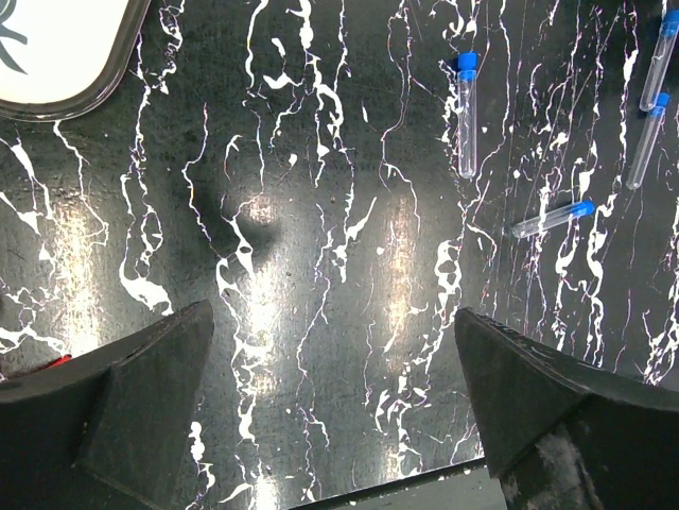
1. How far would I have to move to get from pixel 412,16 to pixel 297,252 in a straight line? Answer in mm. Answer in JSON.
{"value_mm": 180}
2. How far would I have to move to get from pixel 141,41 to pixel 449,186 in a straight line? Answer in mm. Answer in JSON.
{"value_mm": 222}
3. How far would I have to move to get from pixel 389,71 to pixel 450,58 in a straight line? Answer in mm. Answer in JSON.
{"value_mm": 51}
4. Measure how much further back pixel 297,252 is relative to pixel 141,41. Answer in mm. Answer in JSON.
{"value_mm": 54}
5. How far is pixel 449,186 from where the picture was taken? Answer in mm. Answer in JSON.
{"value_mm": 316}
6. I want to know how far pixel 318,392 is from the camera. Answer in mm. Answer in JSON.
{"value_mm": 304}
